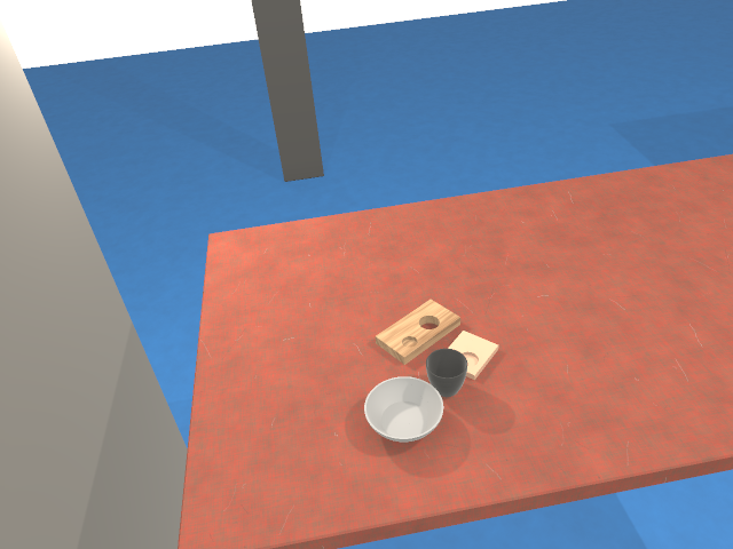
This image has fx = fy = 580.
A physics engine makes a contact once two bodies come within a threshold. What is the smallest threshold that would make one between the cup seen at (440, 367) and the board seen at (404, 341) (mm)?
About 44 mm
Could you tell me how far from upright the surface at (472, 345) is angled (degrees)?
About 89 deg
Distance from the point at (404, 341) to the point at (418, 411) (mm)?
About 117 mm
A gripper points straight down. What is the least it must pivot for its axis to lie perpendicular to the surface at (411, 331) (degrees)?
About 1 deg
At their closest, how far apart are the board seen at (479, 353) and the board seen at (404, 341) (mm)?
About 17 mm
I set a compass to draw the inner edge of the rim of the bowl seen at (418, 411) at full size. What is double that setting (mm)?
About 88 mm
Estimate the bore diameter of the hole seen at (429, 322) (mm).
About 29 mm
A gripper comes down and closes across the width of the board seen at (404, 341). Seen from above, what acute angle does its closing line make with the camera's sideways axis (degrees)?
About 52 deg
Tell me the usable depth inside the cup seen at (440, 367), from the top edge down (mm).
About 42 mm
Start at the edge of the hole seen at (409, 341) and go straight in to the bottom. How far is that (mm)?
About 6 mm
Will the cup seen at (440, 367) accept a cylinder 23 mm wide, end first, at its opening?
Yes
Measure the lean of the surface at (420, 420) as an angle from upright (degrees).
About 89 deg
